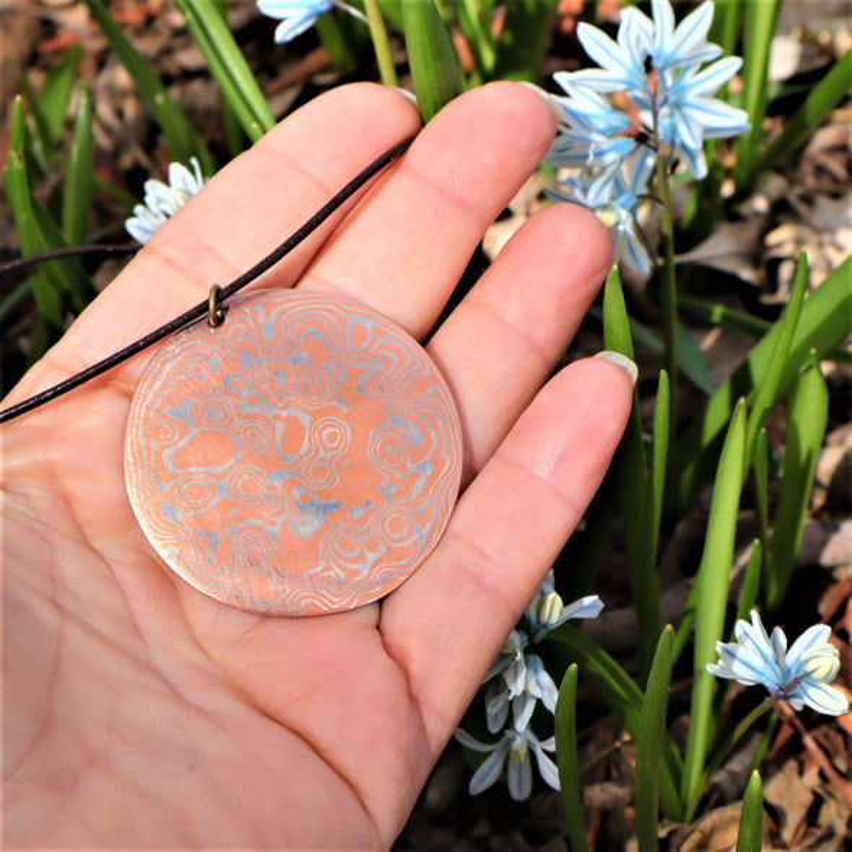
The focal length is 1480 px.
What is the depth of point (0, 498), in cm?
24.7
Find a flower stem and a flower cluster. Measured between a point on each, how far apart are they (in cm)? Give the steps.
Flower stem: at (666, 267), depth ≈ 27.1 cm
Flower cluster: at (523, 699), depth ≈ 24.6 cm
Offset in the image plane ≈ 7.9 cm
Depth offset = 27.1 - 24.6 = 2.5 cm
Straight-line distance = √(offset in the image plane² + depth offset²) = √(7.9² + 2.5²) = 8.3 cm
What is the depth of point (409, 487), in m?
0.261
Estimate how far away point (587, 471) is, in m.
0.252
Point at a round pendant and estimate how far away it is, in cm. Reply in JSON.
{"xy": [292, 455], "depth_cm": 26.0}
